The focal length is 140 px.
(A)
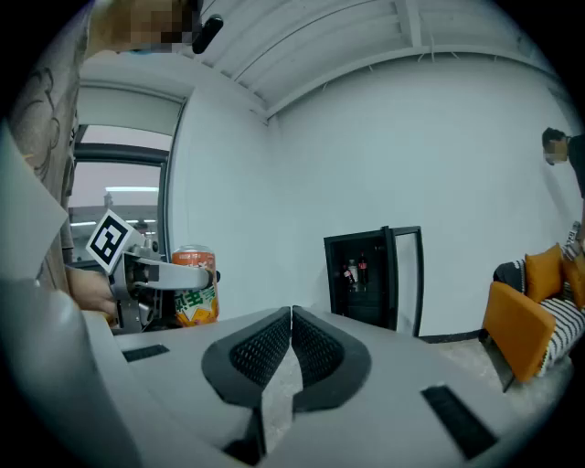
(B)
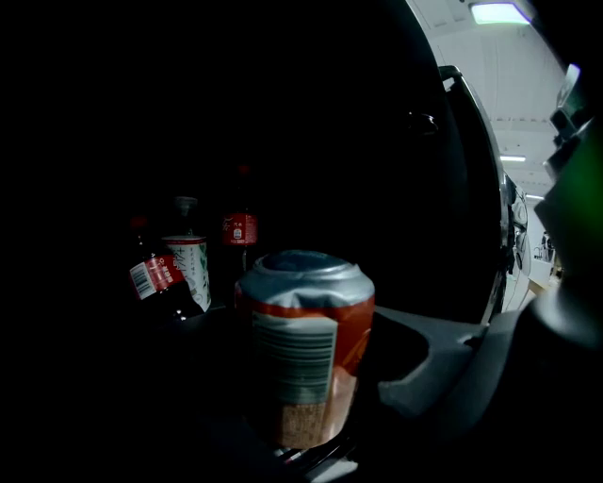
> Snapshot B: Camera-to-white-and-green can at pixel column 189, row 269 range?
Close to 155 millimeters.
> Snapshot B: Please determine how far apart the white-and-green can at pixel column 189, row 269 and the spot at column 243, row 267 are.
My estimate is 79 millimeters.
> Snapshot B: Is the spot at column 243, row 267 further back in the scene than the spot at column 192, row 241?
Yes.
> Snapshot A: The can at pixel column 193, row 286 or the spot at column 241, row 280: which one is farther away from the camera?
The spot at column 241, row 280 is further.
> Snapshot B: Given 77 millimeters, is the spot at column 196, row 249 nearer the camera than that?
No.
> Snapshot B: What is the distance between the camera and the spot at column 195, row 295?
I'd estimate 160 millimeters.
